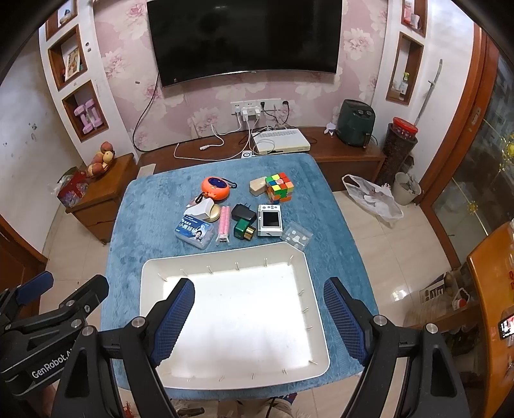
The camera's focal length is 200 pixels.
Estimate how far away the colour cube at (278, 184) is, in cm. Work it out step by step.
Real size: about 7.6 cm
Edge pixels: (275, 174), (284, 202)
Size in the image = sqrt((284 - 275)^2 + (202 - 174)^2) = 29 px
Distance = focal length * real size / size in the image = 200 * 7.6 / 29 = 52.4 cm
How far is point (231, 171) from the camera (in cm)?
59.3
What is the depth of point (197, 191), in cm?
55.1
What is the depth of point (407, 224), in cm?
125.7
